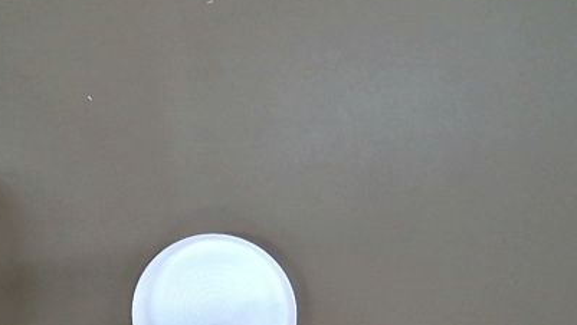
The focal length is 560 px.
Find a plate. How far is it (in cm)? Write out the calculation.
Location: (212, 292)
Endpoints: (133, 314), (295, 314)
Span in pixels = 295 − 133 = 162 px
Real span ≈ 18.3 cm
Distance from the camera = focal length × real span ÷ span in pixels = 560 × 18.3 ÷ 162 = 63.3 cm
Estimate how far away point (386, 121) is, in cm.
60.6
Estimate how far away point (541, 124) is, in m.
0.601
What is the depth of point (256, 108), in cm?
60.9
